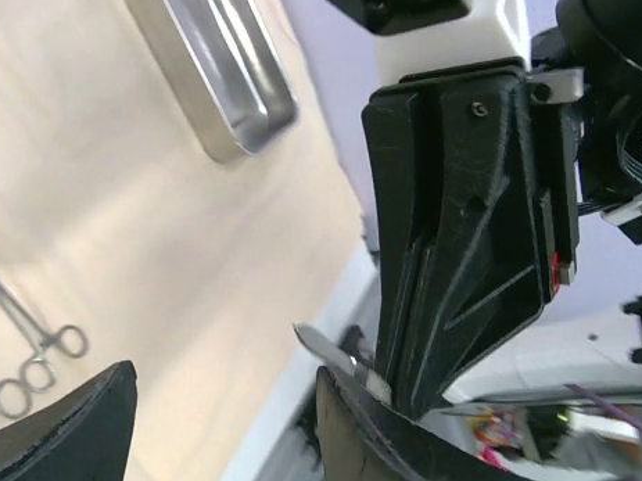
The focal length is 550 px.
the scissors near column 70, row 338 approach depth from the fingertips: 15.9 cm
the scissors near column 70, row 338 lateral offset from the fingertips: 13.0 cm left
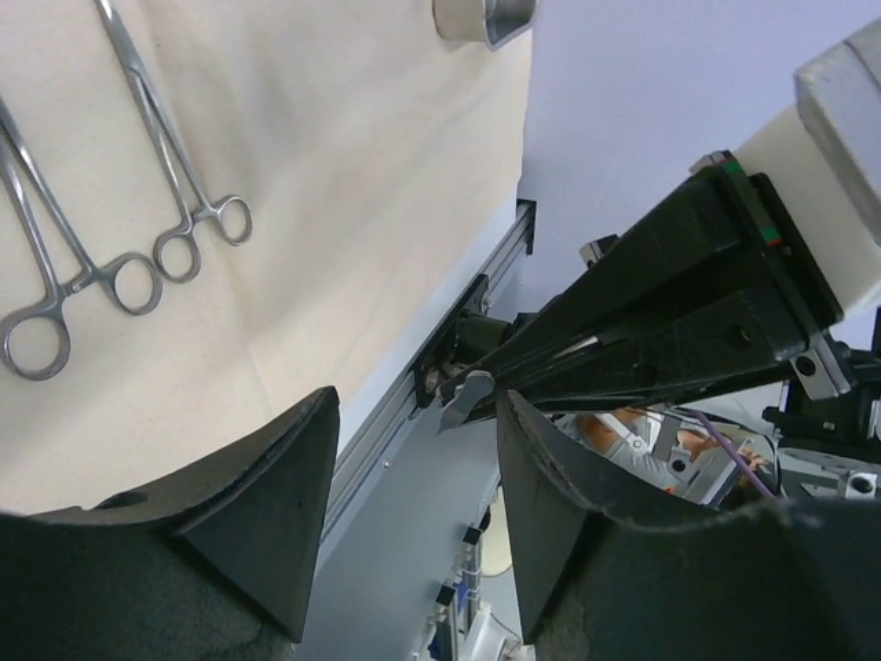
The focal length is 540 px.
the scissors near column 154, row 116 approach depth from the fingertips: 13.1 cm
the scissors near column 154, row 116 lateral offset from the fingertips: 11.6 cm left
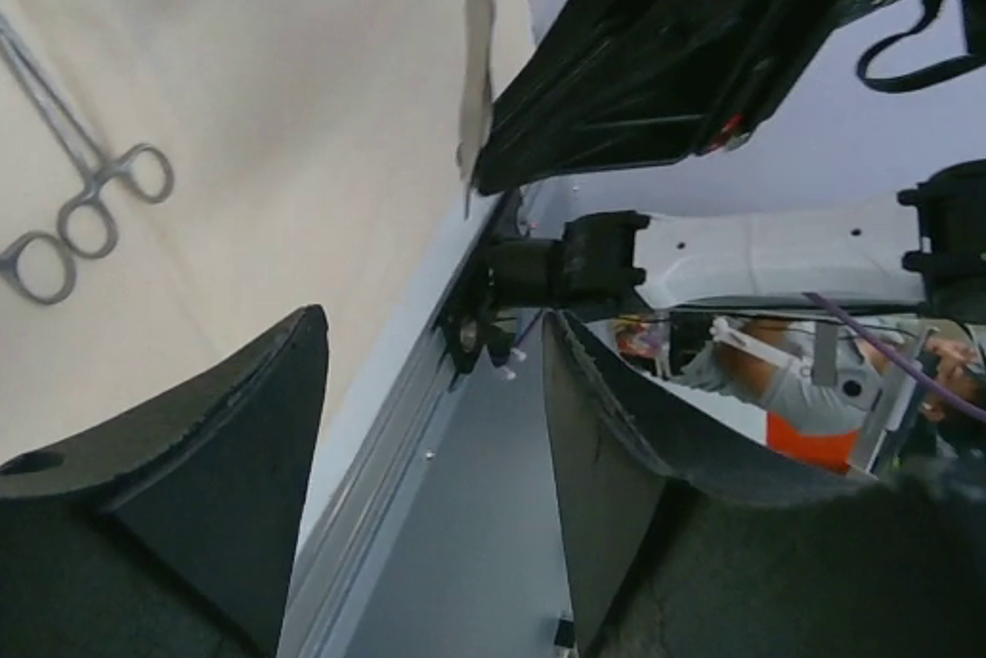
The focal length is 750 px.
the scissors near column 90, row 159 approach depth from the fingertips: 12.7 cm
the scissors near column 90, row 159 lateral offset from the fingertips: 14.4 cm left
